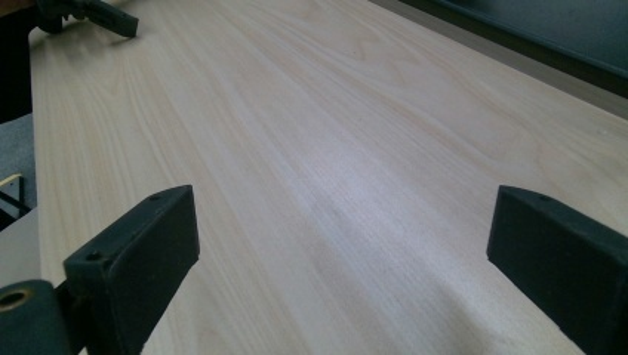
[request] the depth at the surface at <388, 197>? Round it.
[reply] 16cm.
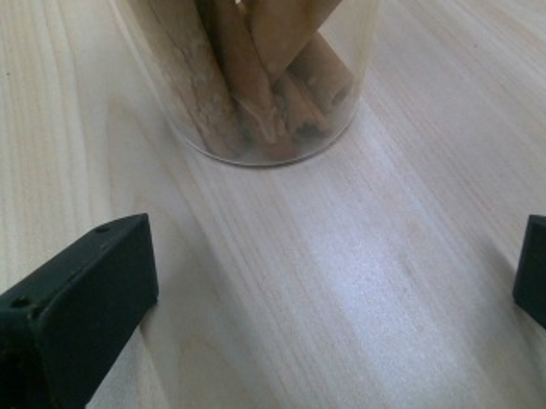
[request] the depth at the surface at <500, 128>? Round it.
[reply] 12cm.
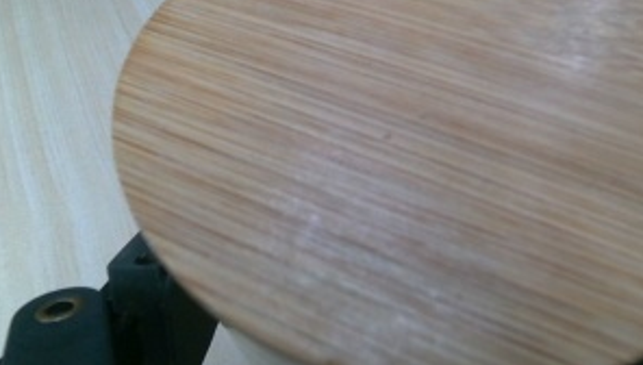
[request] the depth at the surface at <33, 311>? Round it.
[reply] 7cm.
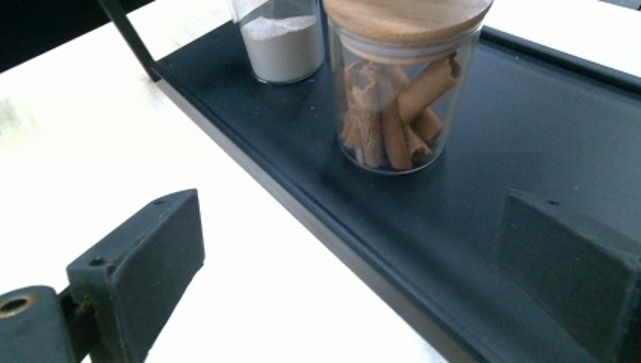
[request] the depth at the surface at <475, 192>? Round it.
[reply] 17cm.
